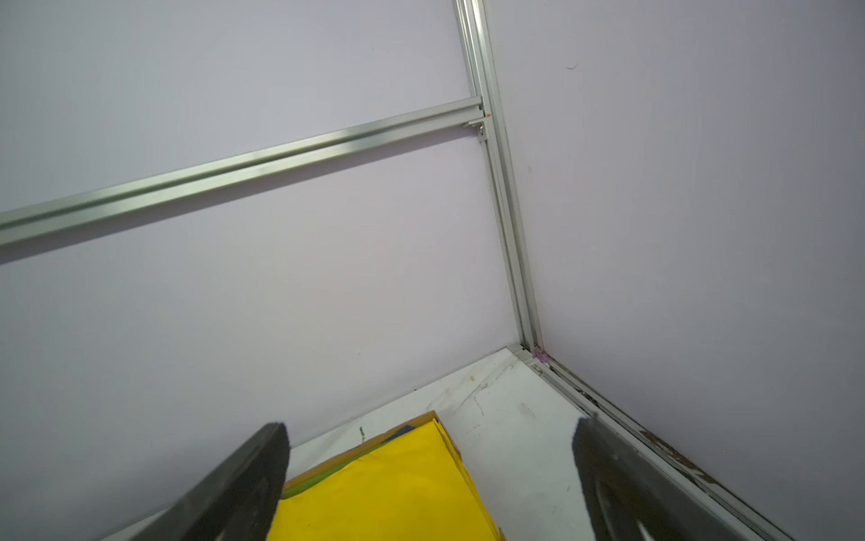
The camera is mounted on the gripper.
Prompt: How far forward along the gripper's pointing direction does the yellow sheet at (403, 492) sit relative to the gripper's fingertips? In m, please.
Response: 0.109 m

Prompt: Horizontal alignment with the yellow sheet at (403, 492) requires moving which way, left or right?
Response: left

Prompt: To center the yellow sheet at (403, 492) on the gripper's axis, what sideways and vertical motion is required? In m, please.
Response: left 0.024 m and down 0.229 m

